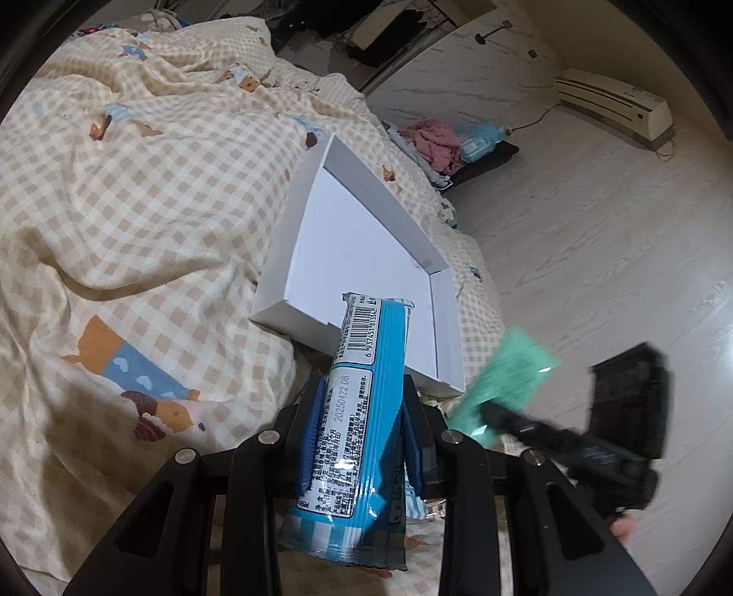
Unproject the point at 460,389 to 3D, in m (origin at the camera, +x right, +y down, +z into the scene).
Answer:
(0.117, 0.088, 0.303)

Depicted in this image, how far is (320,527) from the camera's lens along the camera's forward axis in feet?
0.23

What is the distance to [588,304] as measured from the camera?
0.65 meters

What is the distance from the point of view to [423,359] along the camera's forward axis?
1.093 ft

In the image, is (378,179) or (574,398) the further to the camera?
(574,398)

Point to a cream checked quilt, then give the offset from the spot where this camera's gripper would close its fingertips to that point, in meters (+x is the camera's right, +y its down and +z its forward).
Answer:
(137,206), offset (-0.127, -0.096, -0.015)

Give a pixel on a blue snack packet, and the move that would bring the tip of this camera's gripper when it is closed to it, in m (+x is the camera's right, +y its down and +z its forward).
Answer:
(367, 361), offset (0.004, -0.015, -0.015)

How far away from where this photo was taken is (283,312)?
0.15m

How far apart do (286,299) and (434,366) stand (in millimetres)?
260

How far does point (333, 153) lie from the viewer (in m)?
0.25

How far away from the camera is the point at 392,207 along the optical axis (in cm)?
31.7

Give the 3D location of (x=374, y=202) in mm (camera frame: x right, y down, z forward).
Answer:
(19, -128, 311)

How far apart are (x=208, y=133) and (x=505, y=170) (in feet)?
4.83

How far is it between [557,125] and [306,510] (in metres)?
1.77

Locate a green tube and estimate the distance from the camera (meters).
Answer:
(504, 372), 0.203 meters

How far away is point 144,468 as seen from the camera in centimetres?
7.2

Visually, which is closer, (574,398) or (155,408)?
(155,408)

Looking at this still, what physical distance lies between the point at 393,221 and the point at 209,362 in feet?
0.92

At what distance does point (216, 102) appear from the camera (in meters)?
0.20

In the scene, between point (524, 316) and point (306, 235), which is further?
point (524, 316)

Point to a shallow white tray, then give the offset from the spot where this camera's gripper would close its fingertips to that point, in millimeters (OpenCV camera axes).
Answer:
(367, 229), offset (10, -128, 176)
